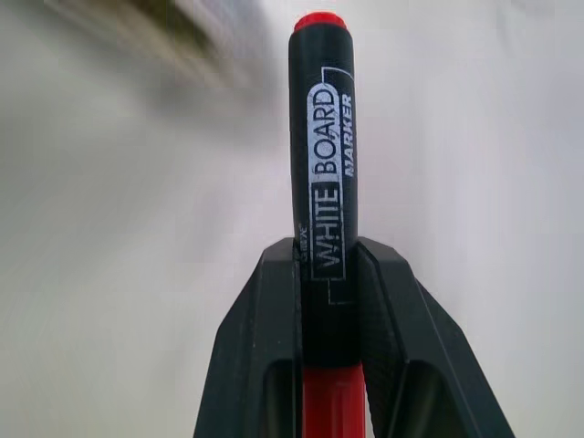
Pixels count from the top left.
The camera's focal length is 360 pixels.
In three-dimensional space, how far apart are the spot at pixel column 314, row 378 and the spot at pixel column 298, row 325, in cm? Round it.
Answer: The direct distance between the spot at pixel column 314, row 378 and the spot at pixel column 298, row 325 works out to 3cm.
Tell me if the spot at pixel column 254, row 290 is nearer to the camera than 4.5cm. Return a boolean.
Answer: false
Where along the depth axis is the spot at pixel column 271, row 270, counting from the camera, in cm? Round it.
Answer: The depth of the spot at pixel column 271, row 270 is 7cm.
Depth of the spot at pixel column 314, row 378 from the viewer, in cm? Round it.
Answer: The spot at pixel column 314, row 378 appears at a camera distance of 8cm.
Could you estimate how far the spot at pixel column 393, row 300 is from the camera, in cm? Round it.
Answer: Measured from the camera, the spot at pixel column 393, row 300 is 7cm away.
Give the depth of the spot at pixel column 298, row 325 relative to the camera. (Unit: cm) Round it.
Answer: The spot at pixel column 298, row 325 appears at a camera distance of 6cm.
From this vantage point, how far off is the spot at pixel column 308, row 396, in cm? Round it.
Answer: By my estimate, the spot at pixel column 308, row 396 is 8cm from the camera.
